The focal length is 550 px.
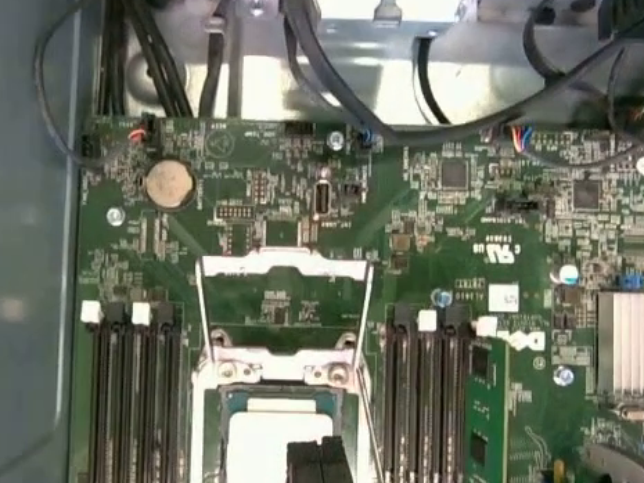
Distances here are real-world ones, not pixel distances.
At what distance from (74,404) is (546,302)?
207 millimetres

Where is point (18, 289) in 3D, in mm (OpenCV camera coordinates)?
(-106, 17, 185)

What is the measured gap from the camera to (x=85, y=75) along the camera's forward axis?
0.779ft

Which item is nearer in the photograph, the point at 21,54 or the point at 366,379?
the point at 21,54

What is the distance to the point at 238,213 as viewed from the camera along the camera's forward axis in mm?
236

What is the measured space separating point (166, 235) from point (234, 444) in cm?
9.2

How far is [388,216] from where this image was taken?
0.240 metres

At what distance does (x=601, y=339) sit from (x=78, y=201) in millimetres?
232

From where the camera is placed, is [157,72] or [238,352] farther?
[157,72]

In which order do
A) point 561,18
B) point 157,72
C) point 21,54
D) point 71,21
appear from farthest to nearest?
point 561,18, point 157,72, point 71,21, point 21,54

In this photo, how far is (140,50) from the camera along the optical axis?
0.829 ft

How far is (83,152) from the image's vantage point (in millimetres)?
225

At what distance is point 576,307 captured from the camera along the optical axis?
243mm

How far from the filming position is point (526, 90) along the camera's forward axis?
26.1 centimetres

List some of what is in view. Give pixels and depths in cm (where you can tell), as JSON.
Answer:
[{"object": "silvery cpu", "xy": [267, 462], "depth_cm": 22.2}, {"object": "cpu cover", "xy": [285, 265]}]

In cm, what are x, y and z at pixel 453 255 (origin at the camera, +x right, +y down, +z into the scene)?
(5.6, 0.6, 24.1)

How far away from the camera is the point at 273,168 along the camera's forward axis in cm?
23.8

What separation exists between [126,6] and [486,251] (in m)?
0.195
